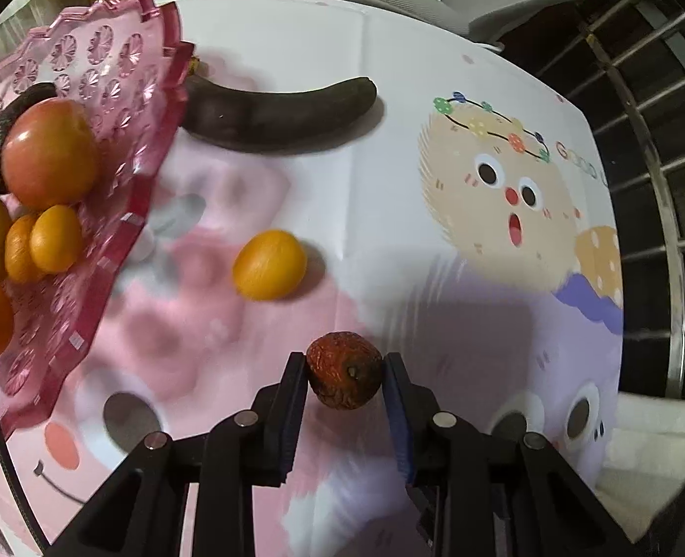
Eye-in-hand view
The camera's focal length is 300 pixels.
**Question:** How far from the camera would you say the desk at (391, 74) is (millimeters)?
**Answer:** Approximately 197 millimeters.

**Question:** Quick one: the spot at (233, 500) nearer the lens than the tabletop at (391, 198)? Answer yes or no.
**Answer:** Yes.

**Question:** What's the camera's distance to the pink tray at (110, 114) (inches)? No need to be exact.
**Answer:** Approximately 5 inches.

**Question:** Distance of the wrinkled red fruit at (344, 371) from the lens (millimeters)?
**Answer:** Approximately 107 millimeters.

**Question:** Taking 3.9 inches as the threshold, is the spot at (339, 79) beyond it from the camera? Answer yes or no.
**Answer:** Yes.

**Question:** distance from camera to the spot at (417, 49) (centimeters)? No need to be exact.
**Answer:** Approximately 21 centimeters.

